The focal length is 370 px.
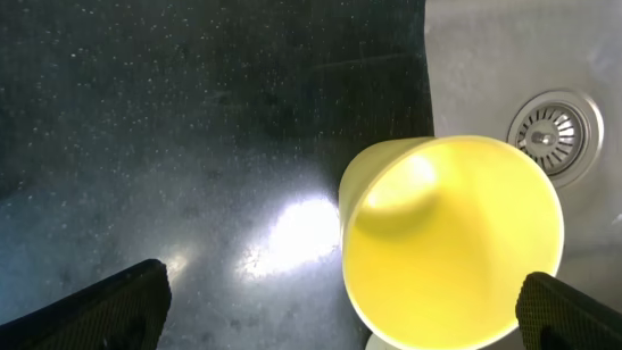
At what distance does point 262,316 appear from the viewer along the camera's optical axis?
20.3 cm

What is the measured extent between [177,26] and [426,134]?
13.6 centimetres

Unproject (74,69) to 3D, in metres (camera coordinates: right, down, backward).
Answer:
(-0.108, -0.048, -0.171)

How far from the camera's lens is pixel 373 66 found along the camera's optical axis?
0.188 meters

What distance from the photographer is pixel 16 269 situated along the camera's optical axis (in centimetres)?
18.4

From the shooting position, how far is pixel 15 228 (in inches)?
7.12

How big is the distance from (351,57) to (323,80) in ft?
0.061

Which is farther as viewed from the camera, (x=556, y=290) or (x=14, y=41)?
(x=14, y=41)

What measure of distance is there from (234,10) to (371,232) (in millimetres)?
130

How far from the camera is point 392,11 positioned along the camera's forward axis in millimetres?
184

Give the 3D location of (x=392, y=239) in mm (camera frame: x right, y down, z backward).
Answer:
(44, 34, -195)

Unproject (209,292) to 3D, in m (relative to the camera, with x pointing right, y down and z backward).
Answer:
(-0.053, 0.062, -0.196)

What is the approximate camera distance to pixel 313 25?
18.0 centimetres

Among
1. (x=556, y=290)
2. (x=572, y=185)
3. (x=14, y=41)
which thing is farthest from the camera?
(x=572, y=185)

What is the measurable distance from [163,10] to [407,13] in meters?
0.118

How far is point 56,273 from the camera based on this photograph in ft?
0.612

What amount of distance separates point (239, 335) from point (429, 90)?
0.169m

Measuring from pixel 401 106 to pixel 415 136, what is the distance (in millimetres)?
18

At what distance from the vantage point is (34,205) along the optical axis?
0.180 m

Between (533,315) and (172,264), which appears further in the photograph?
(172,264)

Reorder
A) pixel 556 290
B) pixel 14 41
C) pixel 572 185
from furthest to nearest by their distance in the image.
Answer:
pixel 572 185 → pixel 14 41 → pixel 556 290

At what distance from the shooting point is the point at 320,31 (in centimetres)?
18.1

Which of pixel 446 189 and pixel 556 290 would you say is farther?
pixel 446 189
